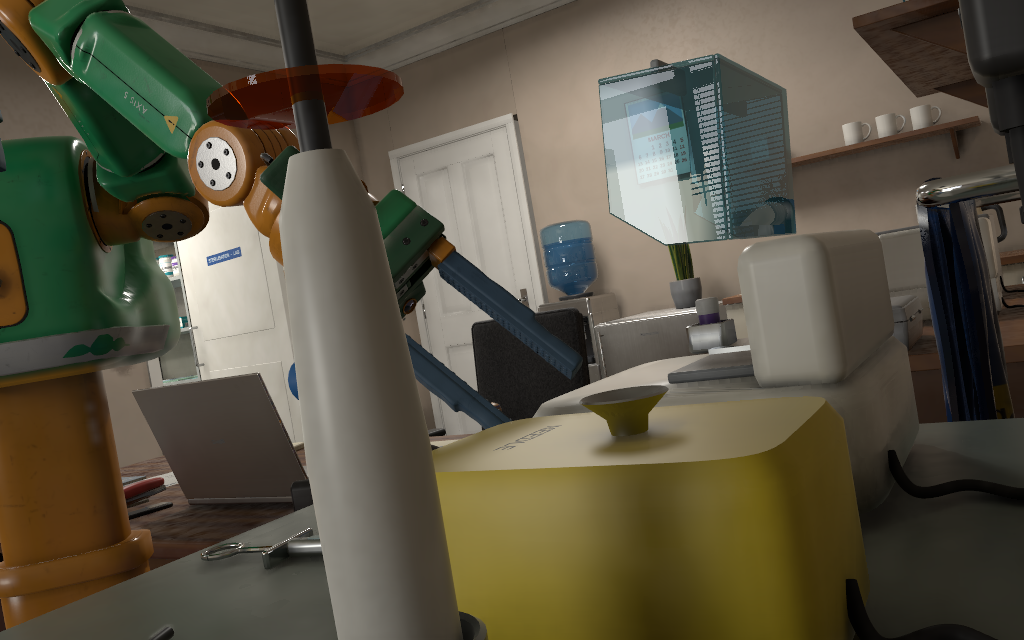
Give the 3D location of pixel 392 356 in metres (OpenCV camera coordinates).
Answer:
(-0.029, 0.009, 0.200)

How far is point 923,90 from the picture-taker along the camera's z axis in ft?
7.824

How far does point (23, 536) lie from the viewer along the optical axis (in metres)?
0.863

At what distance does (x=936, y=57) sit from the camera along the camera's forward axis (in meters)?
1.957

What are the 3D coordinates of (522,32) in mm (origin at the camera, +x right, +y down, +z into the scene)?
(58, -1584, 4577)

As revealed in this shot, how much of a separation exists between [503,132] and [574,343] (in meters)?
2.563

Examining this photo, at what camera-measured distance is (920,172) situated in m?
3.632

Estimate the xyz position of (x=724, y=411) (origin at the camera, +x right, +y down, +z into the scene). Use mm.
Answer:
(83, 36, 323)

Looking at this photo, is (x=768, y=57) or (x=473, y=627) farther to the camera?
(x=768, y=57)

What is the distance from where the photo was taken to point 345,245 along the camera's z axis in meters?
0.196

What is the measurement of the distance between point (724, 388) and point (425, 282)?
183.39 inches

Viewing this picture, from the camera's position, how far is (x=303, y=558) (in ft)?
1.760

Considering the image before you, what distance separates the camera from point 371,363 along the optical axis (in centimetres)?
19.6

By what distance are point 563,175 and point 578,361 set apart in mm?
4170

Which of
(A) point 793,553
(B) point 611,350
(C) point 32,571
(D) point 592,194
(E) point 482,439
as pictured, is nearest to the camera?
(A) point 793,553

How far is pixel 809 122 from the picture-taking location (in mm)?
3848

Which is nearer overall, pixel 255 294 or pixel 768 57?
pixel 768 57

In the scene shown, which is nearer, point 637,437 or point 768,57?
point 637,437

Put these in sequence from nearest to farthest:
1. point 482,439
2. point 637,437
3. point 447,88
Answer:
point 637,437
point 482,439
point 447,88

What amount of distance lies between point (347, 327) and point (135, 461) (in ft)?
12.976

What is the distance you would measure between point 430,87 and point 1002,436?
15.414ft

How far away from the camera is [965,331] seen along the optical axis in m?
0.798

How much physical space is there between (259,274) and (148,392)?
12.105 ft
